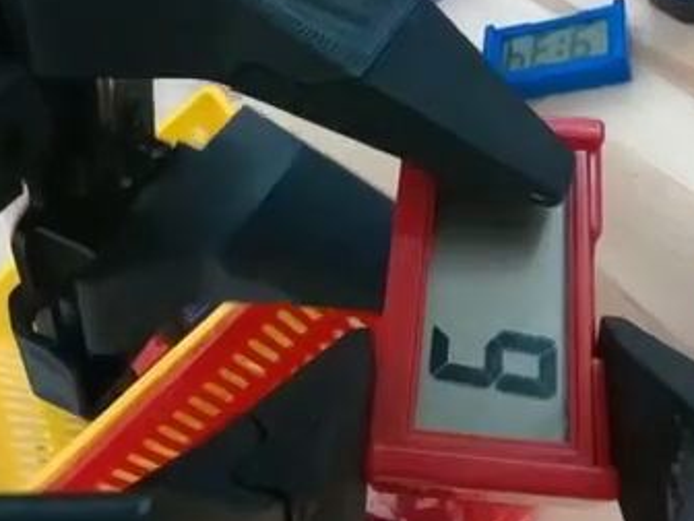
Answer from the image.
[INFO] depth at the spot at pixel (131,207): 14.6 cm
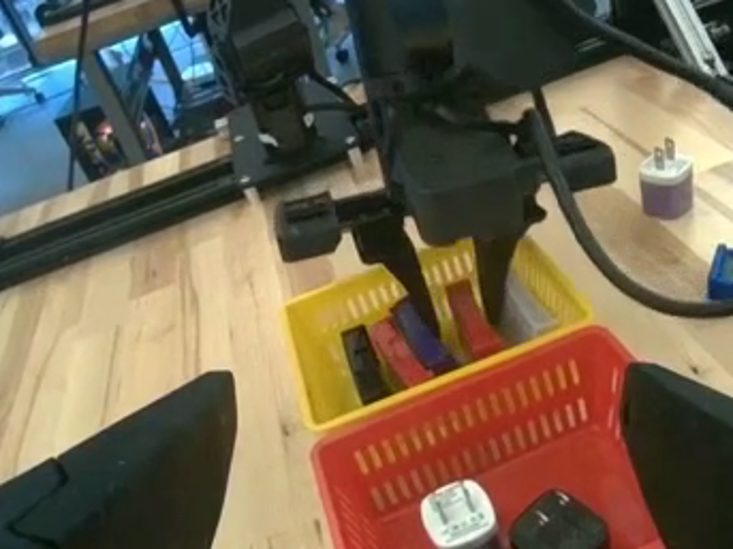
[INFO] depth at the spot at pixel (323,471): 31.2 cm
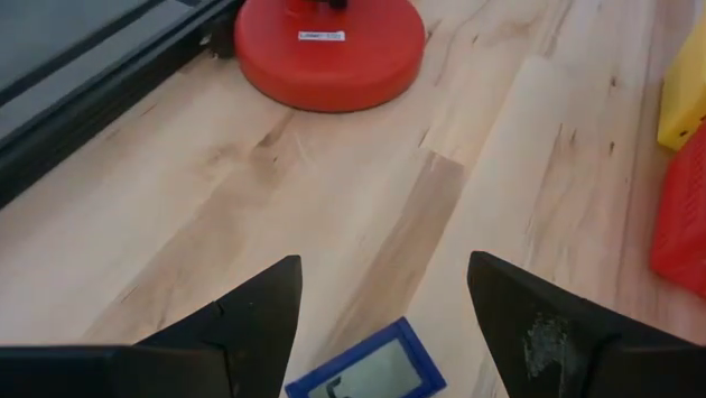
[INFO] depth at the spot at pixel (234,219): 21.0 cm
